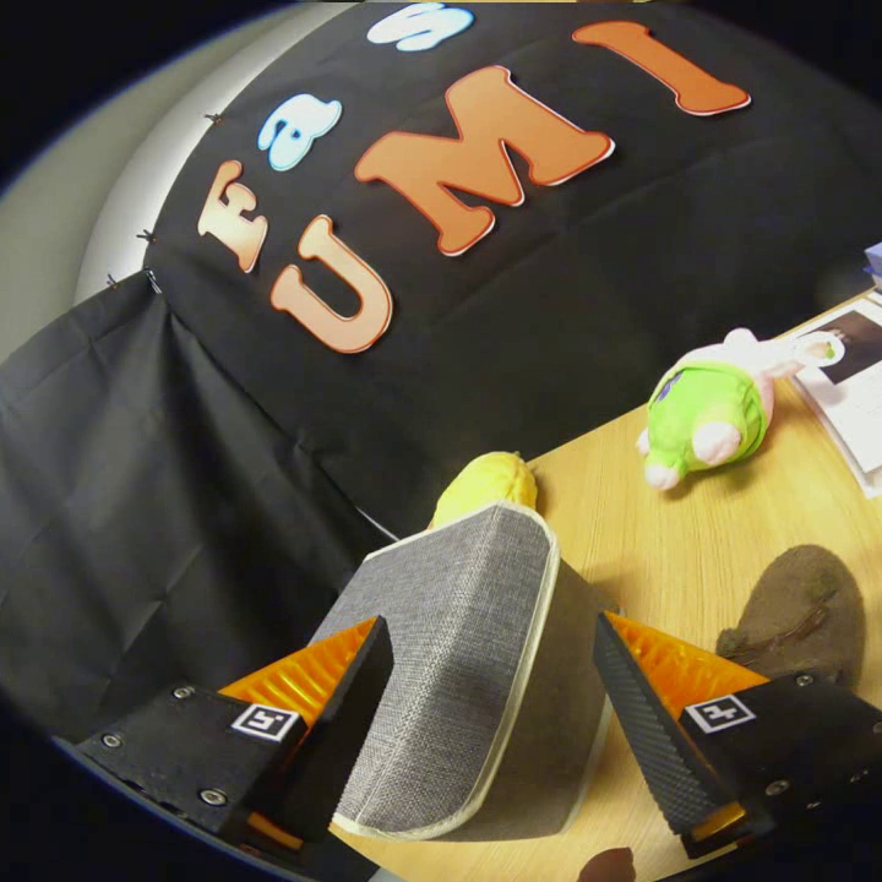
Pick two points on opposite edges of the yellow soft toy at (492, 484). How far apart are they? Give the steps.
Actual size ≈ 13.3 cm
Edges: (441, 494), (534, 477)
Apparent size = √((534 − 441)² + (494 − 477)²) = 95 px
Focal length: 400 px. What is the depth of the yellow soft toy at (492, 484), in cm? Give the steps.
Distance from the camera = focal length × actual size / apparent size = 400 × 13.3 / 95 = 56.0 cm
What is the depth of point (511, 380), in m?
0.74
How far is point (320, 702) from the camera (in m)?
0.08
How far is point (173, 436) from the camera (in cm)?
82.0
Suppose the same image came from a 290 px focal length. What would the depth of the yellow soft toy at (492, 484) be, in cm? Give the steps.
Distance from the camera = focal length × actual size / apparent size = 290 × 13.3 / 95 = 40.6 cm
